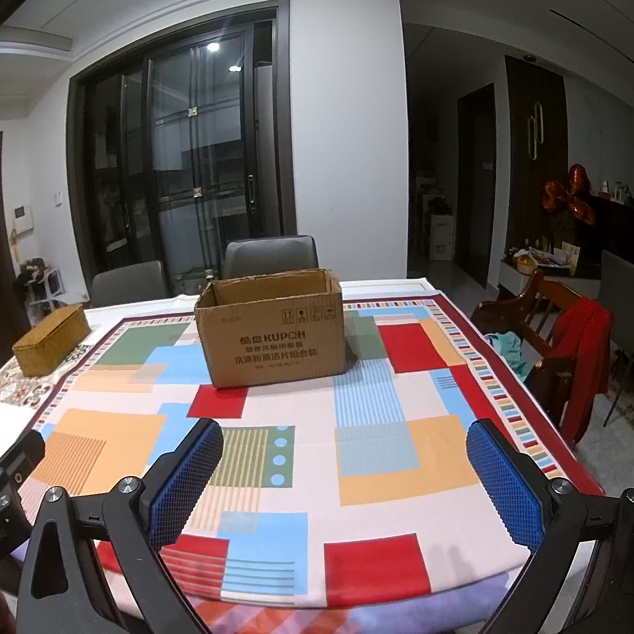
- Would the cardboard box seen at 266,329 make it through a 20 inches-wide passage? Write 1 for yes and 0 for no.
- 1
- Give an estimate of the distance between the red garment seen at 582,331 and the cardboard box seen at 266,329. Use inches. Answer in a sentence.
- In the real scene, the red garment seen at 582,331 and the cardboard box seen at 266,329 are separated by 29 inches, point to point.
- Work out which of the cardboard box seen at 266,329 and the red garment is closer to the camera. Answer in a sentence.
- Between the cardboard box seen at 266,329 and the red garment, the one more in the foreground is the cardboard box.
